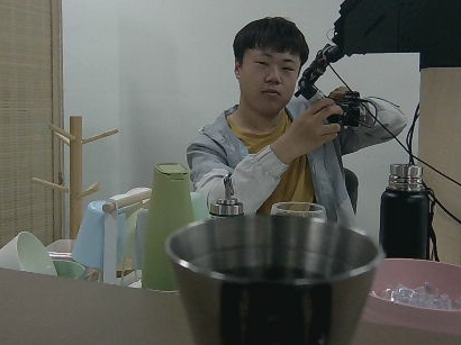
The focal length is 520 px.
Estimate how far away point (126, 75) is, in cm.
268.1
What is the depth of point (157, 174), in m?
0.64
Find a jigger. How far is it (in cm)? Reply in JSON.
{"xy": [273, 288], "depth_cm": 12.4}
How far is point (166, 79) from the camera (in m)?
2.62
